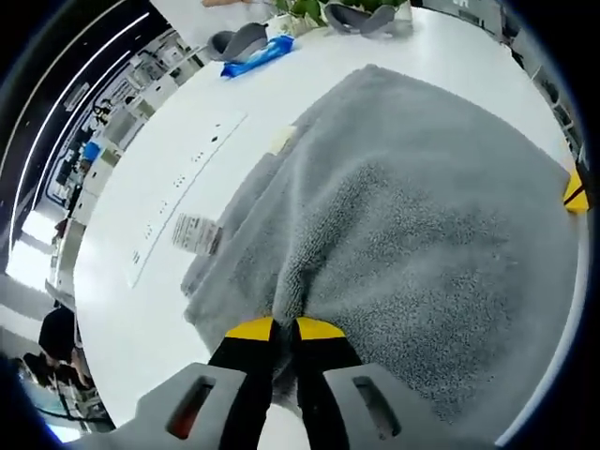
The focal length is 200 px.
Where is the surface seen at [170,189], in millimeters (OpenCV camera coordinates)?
(-174, -55, 242)

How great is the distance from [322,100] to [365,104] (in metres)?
0.06

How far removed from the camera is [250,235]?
0.464ft

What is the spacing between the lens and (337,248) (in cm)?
11.8

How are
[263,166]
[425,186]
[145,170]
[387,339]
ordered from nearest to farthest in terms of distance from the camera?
[387,339] → [425,186] → [263,166] → [145,170]

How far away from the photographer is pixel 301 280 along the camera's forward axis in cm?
11.4

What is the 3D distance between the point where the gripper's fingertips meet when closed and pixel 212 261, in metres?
0.07

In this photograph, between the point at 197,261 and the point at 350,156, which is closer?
the point at 350,156

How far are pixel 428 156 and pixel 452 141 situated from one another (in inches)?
1.43

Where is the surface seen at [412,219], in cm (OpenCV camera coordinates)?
(7.3, -0.5, 10.5)

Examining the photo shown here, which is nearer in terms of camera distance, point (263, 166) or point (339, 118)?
point (339, 118)

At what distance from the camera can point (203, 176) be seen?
0.22 meters

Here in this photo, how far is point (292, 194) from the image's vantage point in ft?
0.46

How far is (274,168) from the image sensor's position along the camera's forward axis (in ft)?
0.56

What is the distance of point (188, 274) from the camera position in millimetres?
171

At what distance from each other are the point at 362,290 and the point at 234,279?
0.279 feet

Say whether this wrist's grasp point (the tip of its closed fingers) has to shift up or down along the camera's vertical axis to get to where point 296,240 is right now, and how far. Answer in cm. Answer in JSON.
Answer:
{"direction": "up", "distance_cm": 4.3}

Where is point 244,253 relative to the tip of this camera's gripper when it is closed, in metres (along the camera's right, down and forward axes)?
(-0.032, -0.033, 0.014)

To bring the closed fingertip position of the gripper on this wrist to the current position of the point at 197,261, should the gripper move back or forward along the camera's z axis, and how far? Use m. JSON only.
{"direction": "forward", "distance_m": 0.040}

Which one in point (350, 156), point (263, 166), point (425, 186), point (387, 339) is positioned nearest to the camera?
point (387, 339)

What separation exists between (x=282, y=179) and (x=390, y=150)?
0.283 ft

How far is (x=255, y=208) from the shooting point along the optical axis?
15.0 centimetres

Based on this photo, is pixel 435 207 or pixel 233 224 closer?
pixel 435 207

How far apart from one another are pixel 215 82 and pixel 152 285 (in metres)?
0.47

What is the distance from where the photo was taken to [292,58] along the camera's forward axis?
28.8 cm

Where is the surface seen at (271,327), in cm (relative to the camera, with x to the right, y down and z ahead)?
(-1.1, 5.2, 9.5)

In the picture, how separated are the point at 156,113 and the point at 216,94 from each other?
0.42 meters
